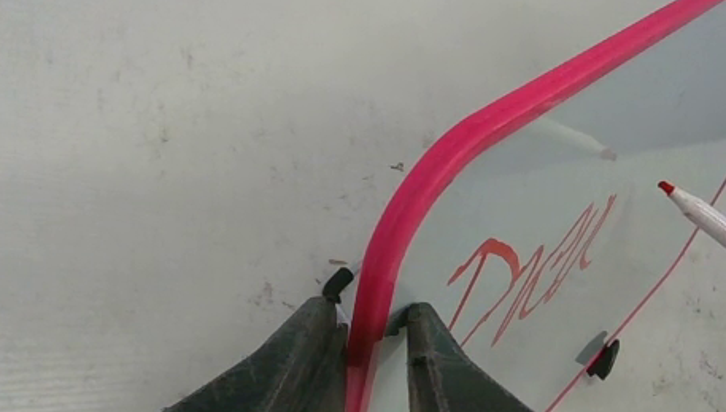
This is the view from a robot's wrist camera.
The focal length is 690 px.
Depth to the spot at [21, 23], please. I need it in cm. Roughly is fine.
39 centimeters from the camera.

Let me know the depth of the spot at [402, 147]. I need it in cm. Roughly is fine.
Around 49 centimeters.

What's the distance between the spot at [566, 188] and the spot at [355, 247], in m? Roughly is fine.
Looks like 0.26 meters.

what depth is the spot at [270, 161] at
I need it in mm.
430 millimeters or so.

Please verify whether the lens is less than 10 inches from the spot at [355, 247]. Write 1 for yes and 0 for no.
0

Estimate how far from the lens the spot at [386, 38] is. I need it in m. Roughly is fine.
0.53 meters from the camera.

